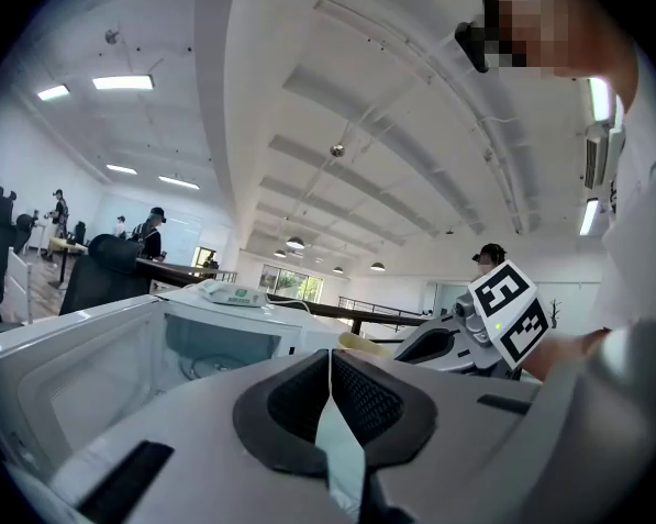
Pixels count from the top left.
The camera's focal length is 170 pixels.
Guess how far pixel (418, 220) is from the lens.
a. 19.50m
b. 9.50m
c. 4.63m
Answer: c. 4.63m
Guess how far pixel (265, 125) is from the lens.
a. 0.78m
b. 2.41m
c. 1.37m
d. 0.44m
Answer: b. 2.41m
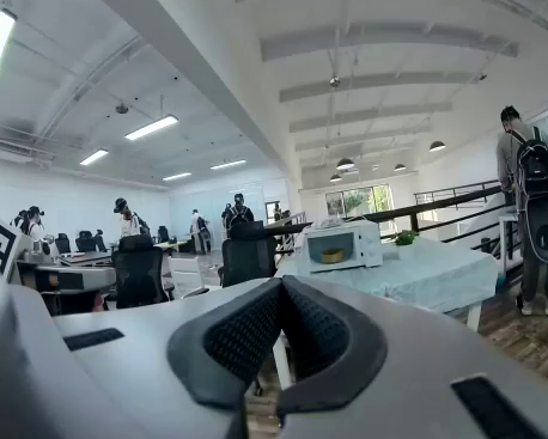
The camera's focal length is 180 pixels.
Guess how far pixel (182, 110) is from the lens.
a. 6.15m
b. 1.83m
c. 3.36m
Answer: c. 3.36m
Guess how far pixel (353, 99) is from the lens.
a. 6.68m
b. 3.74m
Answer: b. 3.74m
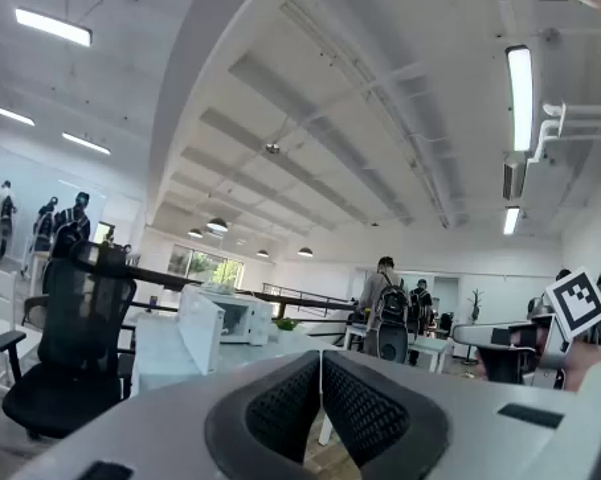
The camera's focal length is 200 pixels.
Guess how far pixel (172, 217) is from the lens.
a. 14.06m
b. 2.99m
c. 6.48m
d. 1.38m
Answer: c. 6.48m
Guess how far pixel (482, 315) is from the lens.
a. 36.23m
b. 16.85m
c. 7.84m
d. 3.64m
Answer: d. 3.64m
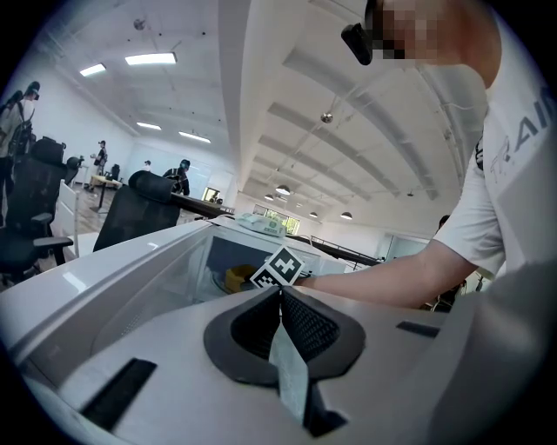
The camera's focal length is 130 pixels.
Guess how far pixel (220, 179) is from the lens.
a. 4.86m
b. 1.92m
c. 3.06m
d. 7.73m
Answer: a. 4.86m
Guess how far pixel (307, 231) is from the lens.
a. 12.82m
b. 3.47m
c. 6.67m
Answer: c. 6.67m
